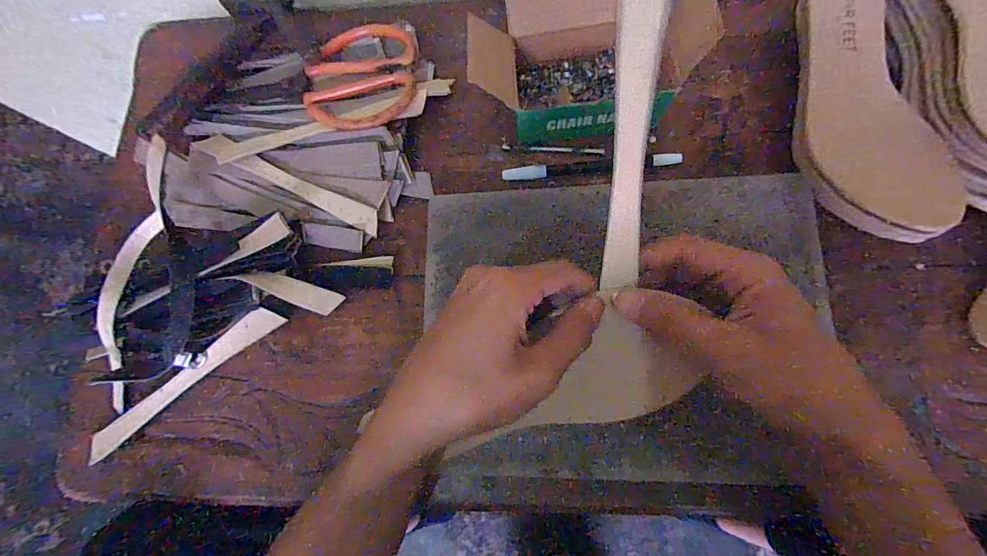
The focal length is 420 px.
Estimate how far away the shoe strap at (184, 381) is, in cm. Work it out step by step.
Edge pixels: (90, 452), (276, 313)
Actual size ≈ 18.7 cm
Apparent size = √((276 − 90)² + (452 − 313)²) = 232 px
Distance from the camera = focal length × actual size / apparent size = 420 × 18.7 / 232 = 33.9 cm
